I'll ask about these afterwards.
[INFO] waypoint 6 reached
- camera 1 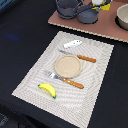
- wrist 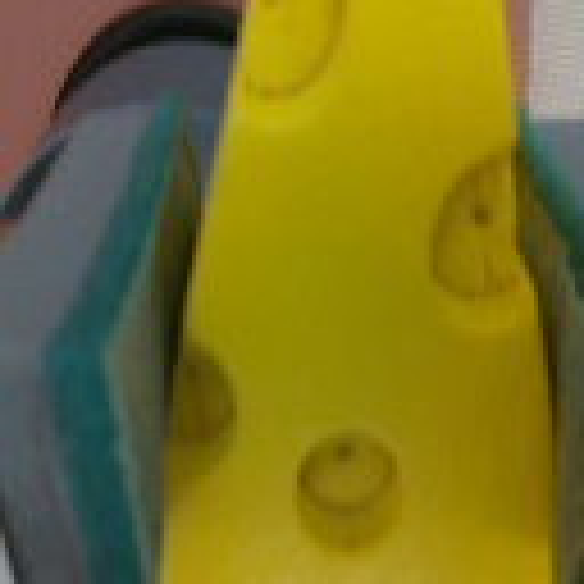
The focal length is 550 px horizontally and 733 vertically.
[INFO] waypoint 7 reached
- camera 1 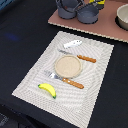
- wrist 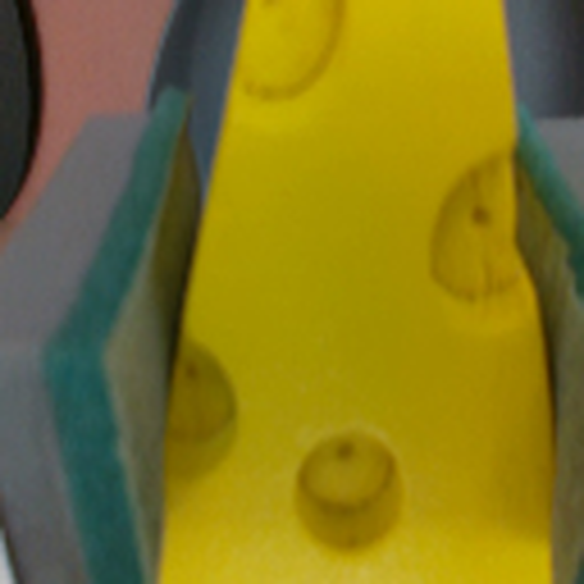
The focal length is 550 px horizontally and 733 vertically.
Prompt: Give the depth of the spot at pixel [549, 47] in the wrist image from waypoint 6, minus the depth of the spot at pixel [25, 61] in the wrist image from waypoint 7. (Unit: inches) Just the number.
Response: 1.4

